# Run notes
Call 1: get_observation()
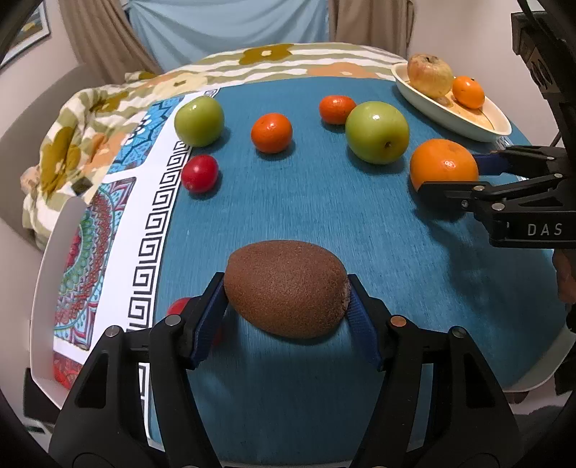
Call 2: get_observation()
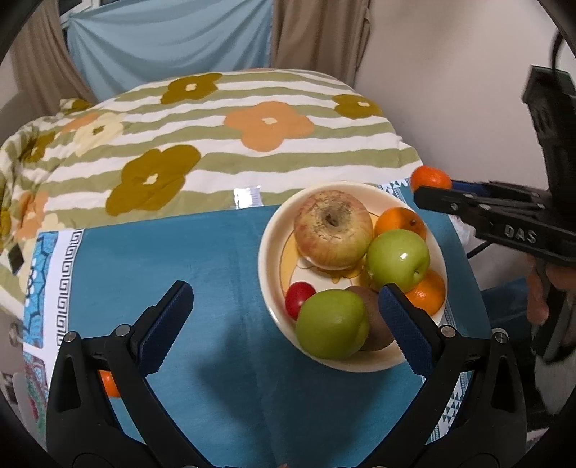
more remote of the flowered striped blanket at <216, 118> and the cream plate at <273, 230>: The flowered striped blanket
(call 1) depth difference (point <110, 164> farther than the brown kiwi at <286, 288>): 461mm
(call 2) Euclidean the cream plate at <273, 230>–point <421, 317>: 151mm
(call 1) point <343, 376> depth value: 94mm
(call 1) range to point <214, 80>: 763mm
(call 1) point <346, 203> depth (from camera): 156mm
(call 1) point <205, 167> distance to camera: 160mm
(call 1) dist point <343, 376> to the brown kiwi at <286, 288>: 64mm
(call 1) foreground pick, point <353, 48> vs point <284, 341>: Point <284, 341>
